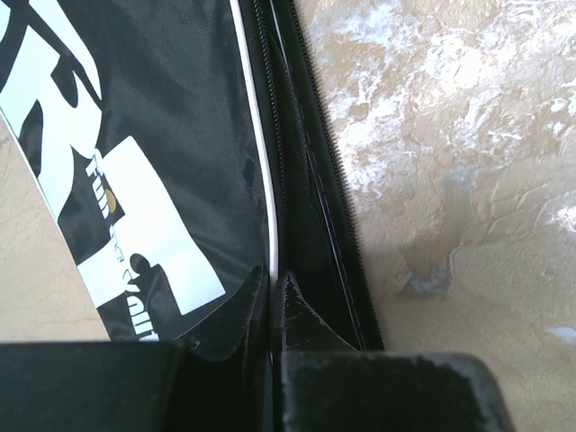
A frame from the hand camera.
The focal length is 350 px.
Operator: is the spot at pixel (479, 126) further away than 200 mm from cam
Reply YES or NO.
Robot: NO
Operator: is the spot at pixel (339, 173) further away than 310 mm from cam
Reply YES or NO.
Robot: NO
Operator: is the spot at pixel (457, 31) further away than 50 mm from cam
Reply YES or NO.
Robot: YES
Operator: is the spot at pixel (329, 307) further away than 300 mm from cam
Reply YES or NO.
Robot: NO
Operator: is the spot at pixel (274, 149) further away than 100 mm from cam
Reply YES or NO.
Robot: YES
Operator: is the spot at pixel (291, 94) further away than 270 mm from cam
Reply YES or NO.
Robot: NO
